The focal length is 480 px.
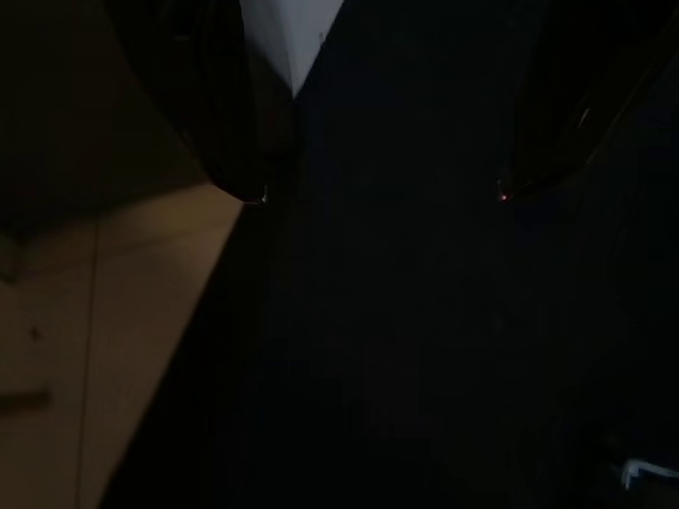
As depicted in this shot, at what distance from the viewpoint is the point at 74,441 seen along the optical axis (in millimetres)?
782

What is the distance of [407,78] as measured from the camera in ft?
2.752

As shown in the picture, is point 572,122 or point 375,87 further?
point 375,87

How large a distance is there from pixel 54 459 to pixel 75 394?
0.105 metres

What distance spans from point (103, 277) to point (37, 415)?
0.253 meters

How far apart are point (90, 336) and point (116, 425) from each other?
164 millimetres

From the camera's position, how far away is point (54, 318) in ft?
2.803

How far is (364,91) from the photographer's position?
0.840 m

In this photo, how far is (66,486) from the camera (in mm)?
765

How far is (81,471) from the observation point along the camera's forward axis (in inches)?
30.15

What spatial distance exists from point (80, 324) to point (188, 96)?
0.892 m

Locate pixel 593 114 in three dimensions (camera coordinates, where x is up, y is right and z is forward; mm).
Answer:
(23, 41, 76)

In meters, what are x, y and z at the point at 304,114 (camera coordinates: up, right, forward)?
(0.258, -0.065, 0.870)

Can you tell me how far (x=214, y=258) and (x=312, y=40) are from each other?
462 mm

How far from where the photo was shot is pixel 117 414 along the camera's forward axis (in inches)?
30.65

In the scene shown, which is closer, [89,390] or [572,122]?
[572,122]

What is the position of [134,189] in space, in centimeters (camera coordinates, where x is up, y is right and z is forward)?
(11.9, -37.4, 86.3)

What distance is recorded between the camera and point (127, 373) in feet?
2.604

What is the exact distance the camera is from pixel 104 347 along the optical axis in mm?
817

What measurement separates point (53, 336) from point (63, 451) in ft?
0.648

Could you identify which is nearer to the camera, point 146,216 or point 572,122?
point 572,122
